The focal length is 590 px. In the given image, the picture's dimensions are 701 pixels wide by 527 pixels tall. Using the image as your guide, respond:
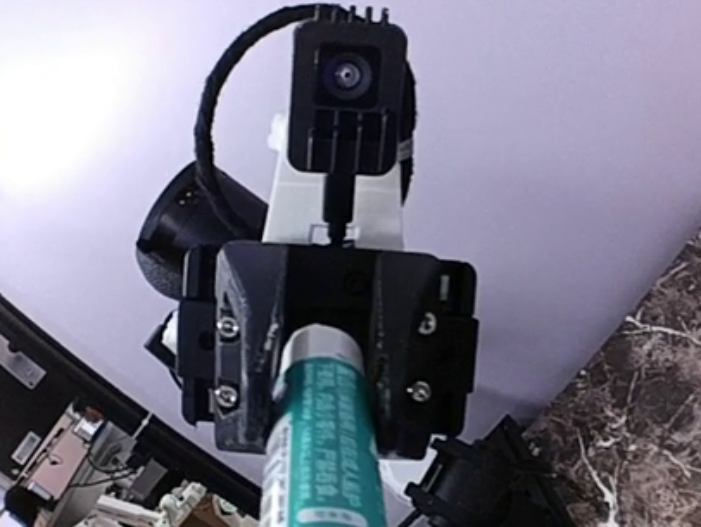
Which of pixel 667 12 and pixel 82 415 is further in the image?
pixel 82 415

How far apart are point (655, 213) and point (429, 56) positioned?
0.337 m

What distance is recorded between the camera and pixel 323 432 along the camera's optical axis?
0.105m

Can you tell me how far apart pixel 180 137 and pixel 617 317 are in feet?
1.866

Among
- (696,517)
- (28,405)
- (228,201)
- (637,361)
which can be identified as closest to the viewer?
(228,201)

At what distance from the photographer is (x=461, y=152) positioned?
64.8cm

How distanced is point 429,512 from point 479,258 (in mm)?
310

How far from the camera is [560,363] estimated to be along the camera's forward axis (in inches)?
27.62

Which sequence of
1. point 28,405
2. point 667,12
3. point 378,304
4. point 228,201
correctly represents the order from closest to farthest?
point 378,304 → point 228,201 → point 667,12 → point 28,405

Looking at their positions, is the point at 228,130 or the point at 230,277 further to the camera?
the point at 228,130

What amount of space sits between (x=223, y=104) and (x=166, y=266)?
40.7cm

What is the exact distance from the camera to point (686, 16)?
0.621 metres

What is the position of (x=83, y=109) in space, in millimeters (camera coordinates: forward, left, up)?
(626, 310, 179)

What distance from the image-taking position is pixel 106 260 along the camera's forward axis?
662 mm

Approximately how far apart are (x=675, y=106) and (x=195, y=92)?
0.572 meters

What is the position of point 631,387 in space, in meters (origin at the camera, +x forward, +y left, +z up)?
(0.556, -0.290, -0.127)

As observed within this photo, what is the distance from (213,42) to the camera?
617mm

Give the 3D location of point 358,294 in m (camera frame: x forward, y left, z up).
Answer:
(0.182, -0.002, -0.010)

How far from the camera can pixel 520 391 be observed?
2.325 ft

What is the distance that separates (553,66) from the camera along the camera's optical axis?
2.071 ft

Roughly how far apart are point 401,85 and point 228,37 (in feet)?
1.647

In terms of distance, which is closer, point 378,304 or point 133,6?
point 378,304

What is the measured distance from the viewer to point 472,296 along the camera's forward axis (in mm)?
204
